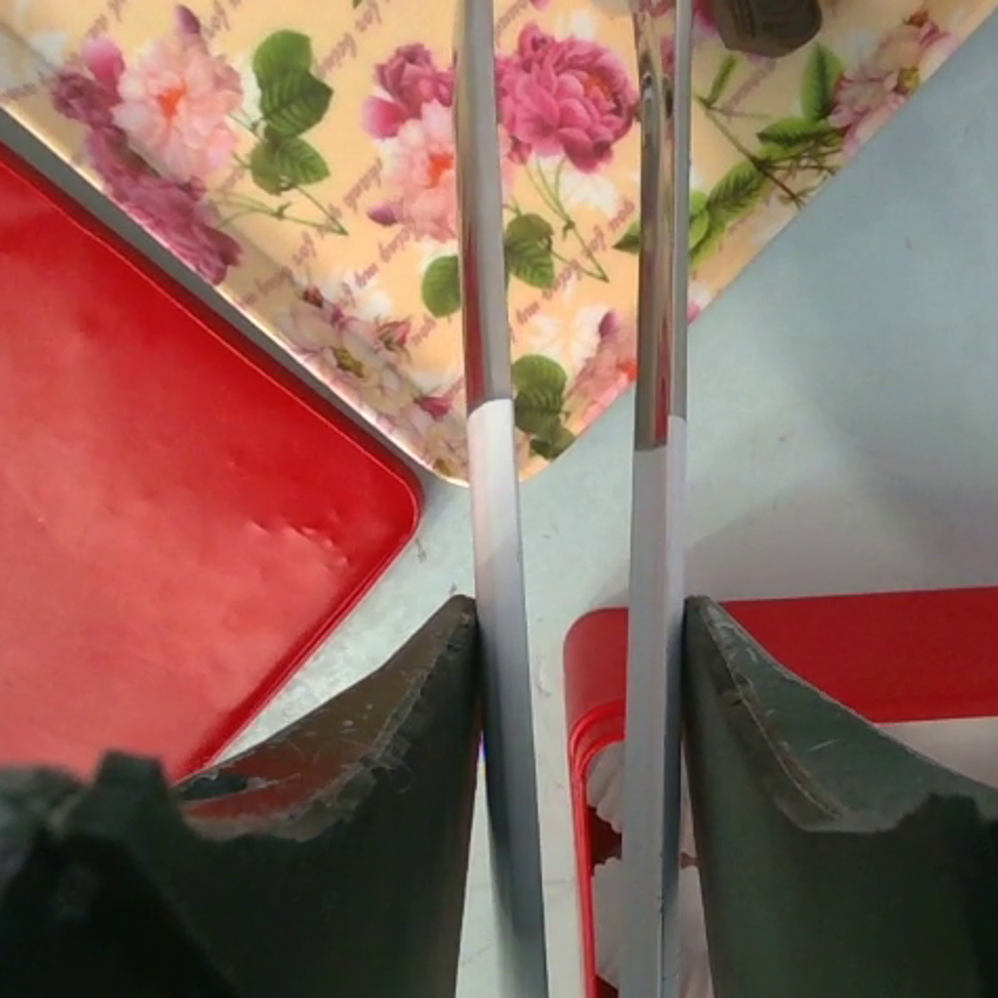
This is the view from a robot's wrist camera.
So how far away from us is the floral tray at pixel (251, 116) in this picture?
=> 219mm
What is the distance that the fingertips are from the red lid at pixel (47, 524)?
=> 180mm
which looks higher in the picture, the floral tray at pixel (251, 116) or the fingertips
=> the floral tray at pixel (251, 116)
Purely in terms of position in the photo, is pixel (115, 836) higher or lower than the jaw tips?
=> lower
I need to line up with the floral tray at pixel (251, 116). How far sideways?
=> left: 80mm
